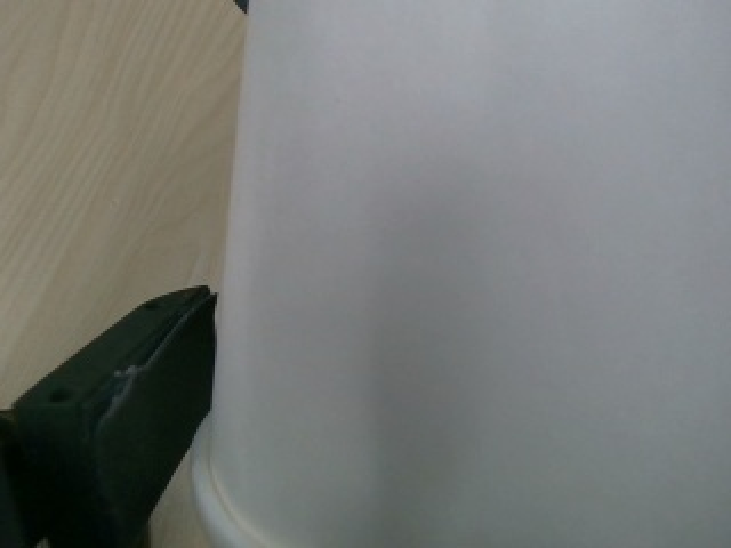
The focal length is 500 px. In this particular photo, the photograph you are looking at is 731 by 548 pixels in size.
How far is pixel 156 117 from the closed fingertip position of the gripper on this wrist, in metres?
0.234

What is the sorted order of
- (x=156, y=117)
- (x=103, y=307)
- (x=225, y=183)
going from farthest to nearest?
(x=156, y=117) → (x=225, y=183) → (x=103, y=307)

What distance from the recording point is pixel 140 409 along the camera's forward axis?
0.213 ft

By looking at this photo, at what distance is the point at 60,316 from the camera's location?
222mm

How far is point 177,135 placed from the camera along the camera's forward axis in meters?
0.275

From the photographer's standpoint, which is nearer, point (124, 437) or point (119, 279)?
point (124, 437)

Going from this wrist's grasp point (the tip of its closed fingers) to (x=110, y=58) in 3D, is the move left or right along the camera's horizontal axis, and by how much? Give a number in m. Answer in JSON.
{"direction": "left", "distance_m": 0.169}

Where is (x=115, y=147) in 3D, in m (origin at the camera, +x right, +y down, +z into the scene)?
(-0.132, -0.067, 0.270)

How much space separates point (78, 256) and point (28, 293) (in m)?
0.025

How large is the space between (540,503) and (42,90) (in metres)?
0.337

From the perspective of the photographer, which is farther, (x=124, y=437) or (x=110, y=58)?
(x=110, y=58)

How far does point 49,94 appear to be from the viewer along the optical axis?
0.949 feet

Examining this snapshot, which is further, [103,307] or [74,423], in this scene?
[103,307]

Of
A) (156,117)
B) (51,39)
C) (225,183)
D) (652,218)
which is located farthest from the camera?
(51,39)

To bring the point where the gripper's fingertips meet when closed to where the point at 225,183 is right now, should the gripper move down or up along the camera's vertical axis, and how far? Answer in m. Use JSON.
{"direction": "up", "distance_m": 0.054}

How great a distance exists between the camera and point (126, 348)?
2.73 inches

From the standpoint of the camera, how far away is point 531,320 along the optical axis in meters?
0.056

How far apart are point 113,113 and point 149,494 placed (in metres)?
0.270

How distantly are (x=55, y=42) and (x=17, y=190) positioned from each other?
4.57 inches

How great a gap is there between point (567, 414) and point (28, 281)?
0.811 feet

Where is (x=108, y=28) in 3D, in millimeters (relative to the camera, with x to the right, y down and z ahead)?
(-161, -154, 319)

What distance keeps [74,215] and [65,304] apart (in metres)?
0.049

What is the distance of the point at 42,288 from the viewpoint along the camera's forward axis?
229 millimetres

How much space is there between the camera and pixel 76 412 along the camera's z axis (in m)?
0.057

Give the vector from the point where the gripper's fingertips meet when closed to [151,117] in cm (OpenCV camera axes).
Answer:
(-13.4, -9.5, 16.9)

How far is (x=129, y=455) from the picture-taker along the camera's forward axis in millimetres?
63

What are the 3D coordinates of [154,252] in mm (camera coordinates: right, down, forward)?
(-99, -10, 238)
